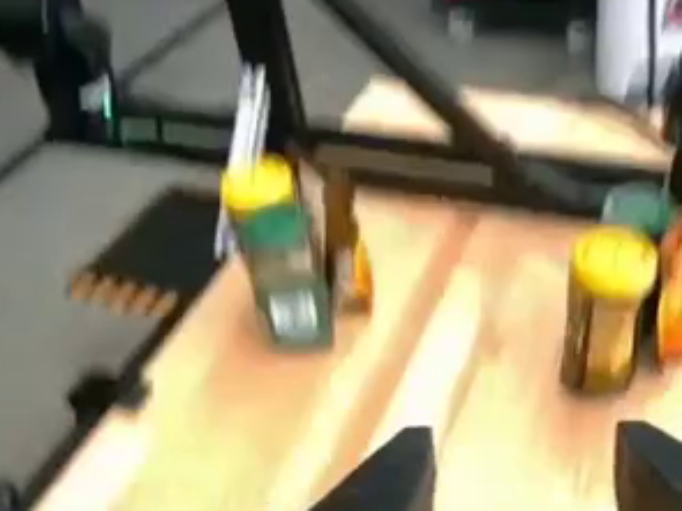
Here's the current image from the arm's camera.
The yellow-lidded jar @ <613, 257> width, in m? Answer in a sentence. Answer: The span of the yellow-lidded jar @ <613, 257> from edge to edge is 0.042 m.
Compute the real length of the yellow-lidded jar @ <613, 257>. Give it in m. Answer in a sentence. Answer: Measured along its longest side, the yellow-lidded jar @ <613, 257> is about 0.105 m.
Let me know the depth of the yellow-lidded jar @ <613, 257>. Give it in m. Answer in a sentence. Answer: The depth of the yellow-lidded jar @ <613, 257> is 0.427 m.
